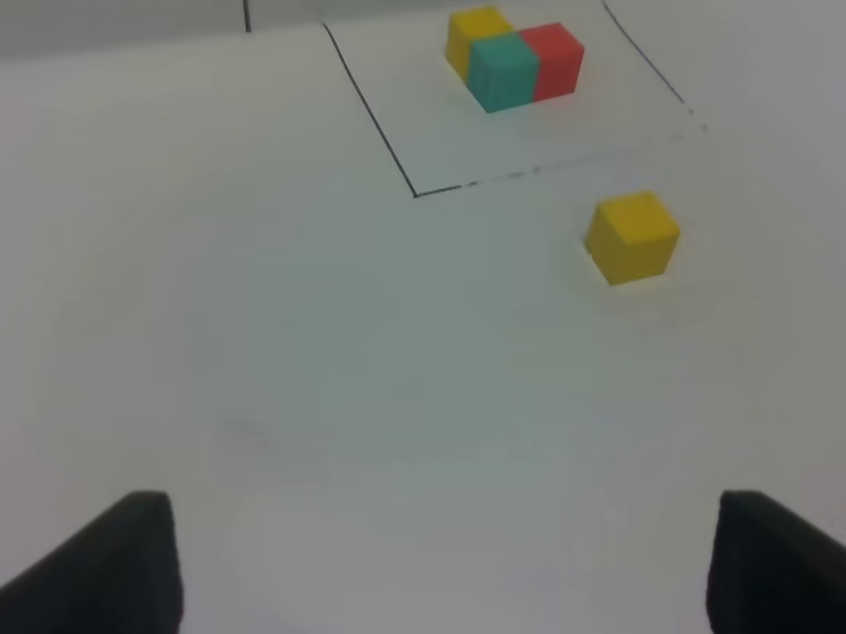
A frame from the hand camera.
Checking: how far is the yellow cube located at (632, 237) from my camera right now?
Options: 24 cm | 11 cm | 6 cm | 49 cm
49 cm
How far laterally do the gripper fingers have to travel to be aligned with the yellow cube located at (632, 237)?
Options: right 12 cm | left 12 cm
right 12 cm
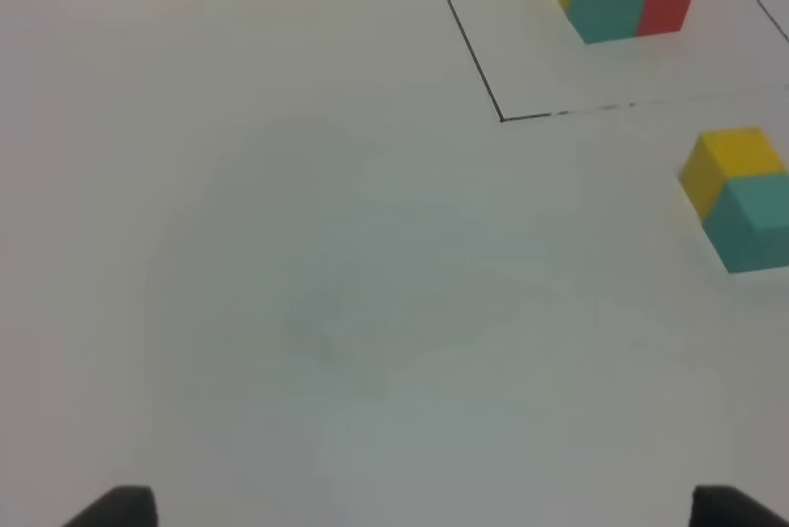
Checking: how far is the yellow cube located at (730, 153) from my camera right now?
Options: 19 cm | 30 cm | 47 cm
47 cm
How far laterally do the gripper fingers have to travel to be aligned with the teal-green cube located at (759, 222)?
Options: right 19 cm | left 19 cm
right 19 cm
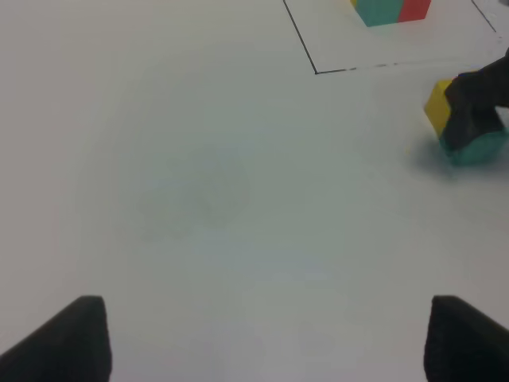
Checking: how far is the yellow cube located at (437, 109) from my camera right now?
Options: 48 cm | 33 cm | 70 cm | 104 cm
48 cm
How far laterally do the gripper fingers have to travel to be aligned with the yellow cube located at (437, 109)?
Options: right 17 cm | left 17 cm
right 17 cm
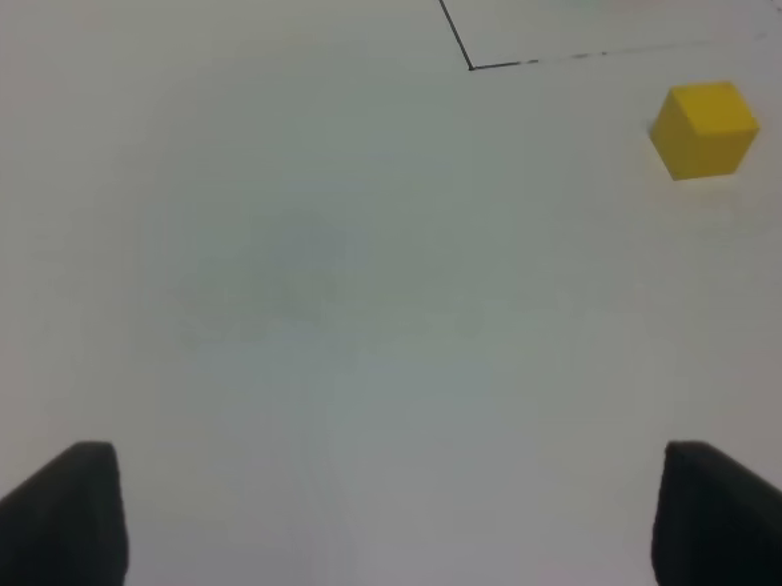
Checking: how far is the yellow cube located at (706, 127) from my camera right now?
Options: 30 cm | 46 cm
46 cm
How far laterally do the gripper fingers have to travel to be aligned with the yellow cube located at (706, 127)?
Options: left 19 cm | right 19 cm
right 19 cm
